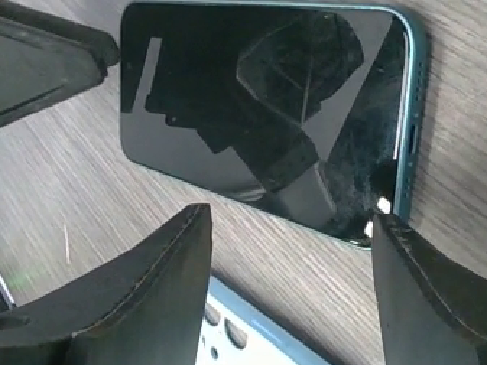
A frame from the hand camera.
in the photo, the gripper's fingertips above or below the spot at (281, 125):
below
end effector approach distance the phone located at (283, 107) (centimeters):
4.9
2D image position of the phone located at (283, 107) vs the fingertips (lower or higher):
higher
